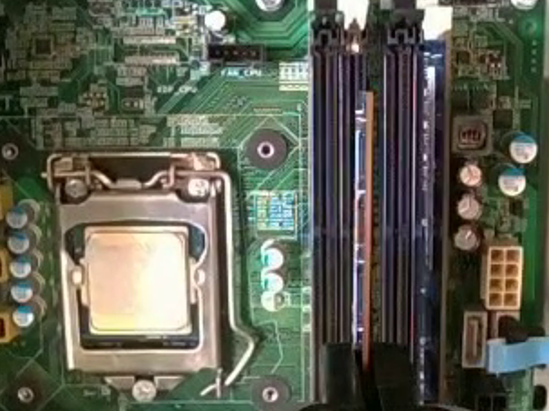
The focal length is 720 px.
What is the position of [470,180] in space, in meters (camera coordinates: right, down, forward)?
(0.054, -0.007, 0.195)

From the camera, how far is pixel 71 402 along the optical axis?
22.5 centimetres

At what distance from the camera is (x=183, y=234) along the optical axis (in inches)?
8.23

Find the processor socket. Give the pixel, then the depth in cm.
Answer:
(134, 286), 21.2 cm

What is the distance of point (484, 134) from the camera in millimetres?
199

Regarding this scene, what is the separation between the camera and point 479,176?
7.68 inches

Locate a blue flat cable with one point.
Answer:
(544, 352)

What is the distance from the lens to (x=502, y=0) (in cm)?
19.8

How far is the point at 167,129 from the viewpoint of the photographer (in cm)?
20.9

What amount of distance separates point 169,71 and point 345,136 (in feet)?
0.176

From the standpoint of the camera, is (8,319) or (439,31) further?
(8,319)

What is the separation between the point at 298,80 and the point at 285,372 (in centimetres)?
8.8

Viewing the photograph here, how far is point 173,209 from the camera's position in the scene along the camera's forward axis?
20.8cm

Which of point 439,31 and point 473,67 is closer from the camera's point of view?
point 439,31

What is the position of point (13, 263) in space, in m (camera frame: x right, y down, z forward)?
(-0.075, 0.017, 0.211)

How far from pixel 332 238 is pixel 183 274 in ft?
0.146

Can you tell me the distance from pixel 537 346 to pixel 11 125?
0.162m

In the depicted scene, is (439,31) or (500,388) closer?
(439,31)

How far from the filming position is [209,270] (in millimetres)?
211
